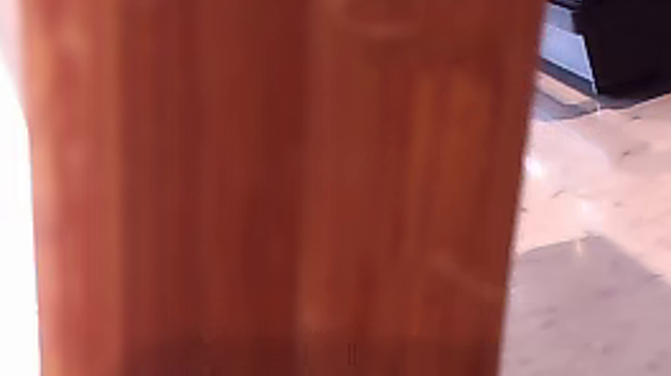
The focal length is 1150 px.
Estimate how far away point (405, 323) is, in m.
0.090
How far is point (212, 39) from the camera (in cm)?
8.2
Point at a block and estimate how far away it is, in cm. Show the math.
Location: (273, 242)
Opposite edges: (41, 342), (501, 342)
Size in pixels = 501 - 41 = 460 px
True size ≈ 3.6 cm
Distance = focal length · true size / size in pixels = 1150 · 3.6 / 460 = 9.0 cm
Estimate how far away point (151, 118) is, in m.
0.084
